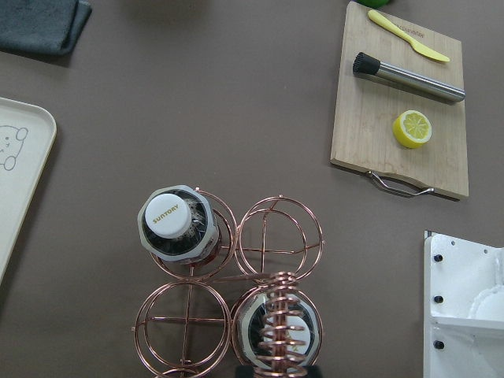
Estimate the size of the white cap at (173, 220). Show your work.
Real span ≈ 3.7 cm
Endpoints: (152, 199), (185, 232)
Apparent span = √((185 − 152)² + (232 − 199)²) = 47 px
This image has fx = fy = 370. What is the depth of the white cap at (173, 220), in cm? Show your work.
Depth = focal length × real span ÷ apparent span = 370 × 3.7 ÷ 47 = 29.1 cm
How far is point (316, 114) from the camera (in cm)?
58.6
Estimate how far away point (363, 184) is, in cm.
56.5
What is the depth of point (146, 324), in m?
0.430
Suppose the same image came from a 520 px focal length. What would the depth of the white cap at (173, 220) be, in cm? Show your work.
Depth = focal length × real span ÷ apparent span = 520 × 3.7 ÷ 47 = 40.9 cm
